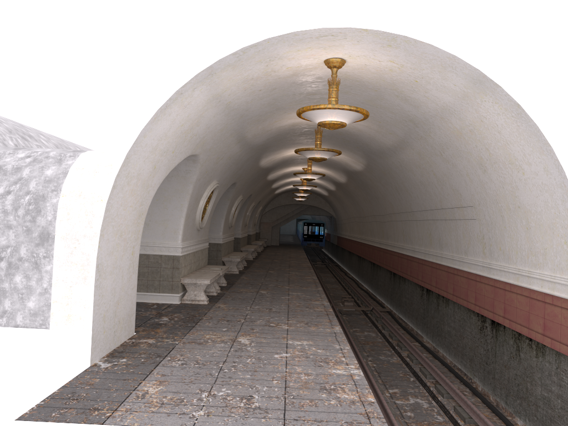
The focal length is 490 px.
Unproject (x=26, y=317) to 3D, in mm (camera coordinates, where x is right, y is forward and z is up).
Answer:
(-3812, 7294, -1550)

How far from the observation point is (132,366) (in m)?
5.66

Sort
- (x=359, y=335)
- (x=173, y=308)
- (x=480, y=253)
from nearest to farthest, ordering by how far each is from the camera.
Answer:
1. (x=480, y=253)
2. (x=173, y=308)
3. (x=359, y=335)

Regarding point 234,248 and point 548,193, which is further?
point 234,248

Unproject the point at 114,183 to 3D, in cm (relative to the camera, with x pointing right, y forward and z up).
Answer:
(-196, 568, 34)

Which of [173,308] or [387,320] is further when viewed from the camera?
[387,320]

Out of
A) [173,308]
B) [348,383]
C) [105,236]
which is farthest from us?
[173,308]

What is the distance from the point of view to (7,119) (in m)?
11.0

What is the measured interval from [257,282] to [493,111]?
9.20 m

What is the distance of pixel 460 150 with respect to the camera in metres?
8.00

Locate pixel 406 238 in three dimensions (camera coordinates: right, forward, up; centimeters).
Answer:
(354, 1422, -73)

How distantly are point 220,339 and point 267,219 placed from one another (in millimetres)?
28352

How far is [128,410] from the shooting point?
4.38 meters

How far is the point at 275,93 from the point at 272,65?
56.6 inches

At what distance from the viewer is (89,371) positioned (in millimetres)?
5431

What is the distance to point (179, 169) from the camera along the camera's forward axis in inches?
368

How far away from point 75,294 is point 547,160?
6.63m

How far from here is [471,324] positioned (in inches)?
364

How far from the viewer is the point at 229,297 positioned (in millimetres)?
11123

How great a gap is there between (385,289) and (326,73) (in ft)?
38.0

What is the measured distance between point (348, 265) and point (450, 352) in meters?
18.3

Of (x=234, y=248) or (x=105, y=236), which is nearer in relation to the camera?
(x=105, y=236)

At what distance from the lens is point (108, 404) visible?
4.52 metres
